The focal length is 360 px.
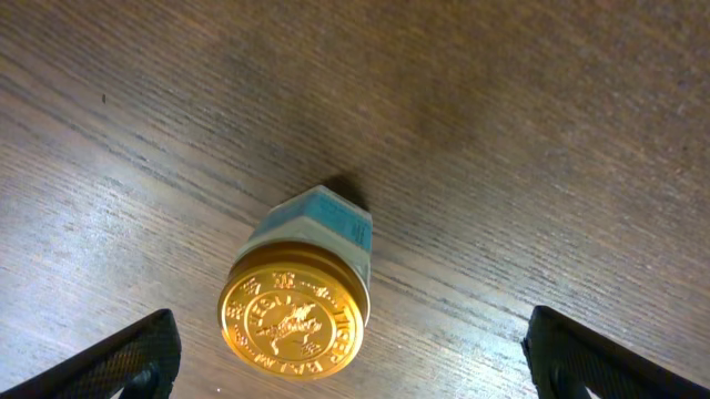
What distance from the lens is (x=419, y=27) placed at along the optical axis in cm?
11.3

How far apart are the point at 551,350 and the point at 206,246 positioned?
12.5 centimetres

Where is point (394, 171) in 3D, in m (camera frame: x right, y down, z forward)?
(0.014, -0.011, 0.130)

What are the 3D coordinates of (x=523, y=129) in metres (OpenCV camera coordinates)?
(0.057, -0.024, 0.121)

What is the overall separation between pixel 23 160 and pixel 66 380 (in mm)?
122

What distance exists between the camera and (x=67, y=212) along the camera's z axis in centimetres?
14.7

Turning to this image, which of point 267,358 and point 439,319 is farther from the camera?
point 439,319

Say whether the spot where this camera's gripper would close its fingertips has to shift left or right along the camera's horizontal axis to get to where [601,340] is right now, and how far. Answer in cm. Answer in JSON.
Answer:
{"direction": "right", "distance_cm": 5.1}

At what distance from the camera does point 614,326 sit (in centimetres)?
14.5

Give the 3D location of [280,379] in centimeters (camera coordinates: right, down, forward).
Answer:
(-3.6, 8.5, 17.0)

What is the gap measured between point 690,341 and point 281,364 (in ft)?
0.537

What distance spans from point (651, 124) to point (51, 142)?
215 mm

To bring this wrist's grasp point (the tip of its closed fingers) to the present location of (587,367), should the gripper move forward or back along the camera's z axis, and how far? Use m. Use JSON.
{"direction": "back", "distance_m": 0.024}

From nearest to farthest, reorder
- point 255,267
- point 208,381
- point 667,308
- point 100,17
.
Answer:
1. point 255,267
2. point 100,17
3. point 667,308
4. point 208,381

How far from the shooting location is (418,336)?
6.10 inches

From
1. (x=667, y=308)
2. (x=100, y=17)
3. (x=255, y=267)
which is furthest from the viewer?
(x=667, y=308)

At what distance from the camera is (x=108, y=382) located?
6.9cm

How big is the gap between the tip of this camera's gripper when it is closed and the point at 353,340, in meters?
0.003

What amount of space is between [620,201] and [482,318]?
0.223 ft

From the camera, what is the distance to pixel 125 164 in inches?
5.39

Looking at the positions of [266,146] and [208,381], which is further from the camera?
[208,381]

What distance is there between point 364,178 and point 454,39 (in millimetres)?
55

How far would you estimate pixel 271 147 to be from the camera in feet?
0.428

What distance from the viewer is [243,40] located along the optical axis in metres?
0.118

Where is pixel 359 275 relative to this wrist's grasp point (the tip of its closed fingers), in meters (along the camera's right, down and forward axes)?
(0.002, -0.014, 0.002)

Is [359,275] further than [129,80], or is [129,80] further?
[129,80]

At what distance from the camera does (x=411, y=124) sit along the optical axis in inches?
4.87
